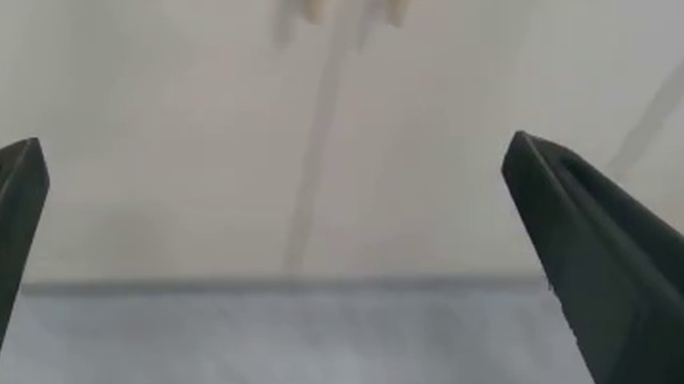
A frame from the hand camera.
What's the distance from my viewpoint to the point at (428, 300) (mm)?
1131 millimetres
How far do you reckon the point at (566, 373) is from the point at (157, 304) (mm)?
693 millimetres
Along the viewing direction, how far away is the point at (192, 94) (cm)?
66.2 centimetres
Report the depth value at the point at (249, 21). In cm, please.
61.3 centimetres
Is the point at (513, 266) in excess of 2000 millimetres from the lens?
no
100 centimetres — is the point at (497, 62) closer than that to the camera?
yes
